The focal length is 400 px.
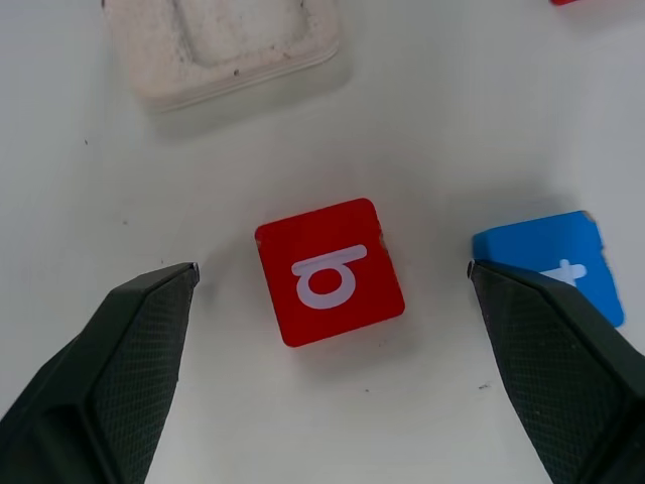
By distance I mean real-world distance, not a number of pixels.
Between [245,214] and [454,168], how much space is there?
0.06 meters

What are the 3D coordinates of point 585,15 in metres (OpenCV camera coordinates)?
(0.082, -0.069, 0.121)

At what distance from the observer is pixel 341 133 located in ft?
0.37

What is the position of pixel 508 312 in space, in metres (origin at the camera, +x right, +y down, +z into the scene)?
(0.040, 0.015, 0.083)

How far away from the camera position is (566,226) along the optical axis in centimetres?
10.0

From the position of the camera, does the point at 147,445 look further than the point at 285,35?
No

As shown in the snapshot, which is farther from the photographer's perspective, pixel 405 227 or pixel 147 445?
pixel 405 227

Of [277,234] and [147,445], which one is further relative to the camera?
[277,234]

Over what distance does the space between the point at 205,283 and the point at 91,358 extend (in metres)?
0.04

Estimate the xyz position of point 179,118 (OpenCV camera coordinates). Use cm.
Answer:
(-3.8, -3.4, 10.9)

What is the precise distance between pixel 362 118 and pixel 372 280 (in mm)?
47

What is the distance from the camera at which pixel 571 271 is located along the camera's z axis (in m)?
0.10

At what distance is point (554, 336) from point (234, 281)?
0.07 metres

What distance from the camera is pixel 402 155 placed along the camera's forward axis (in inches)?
4.40

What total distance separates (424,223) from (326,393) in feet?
0.17

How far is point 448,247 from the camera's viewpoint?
0.11 metres

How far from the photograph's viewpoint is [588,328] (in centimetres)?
6.4

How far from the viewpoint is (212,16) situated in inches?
4.26

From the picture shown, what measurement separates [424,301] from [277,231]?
1.67 inches

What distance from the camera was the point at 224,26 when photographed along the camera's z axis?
108 mm

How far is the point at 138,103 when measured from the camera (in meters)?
0.11
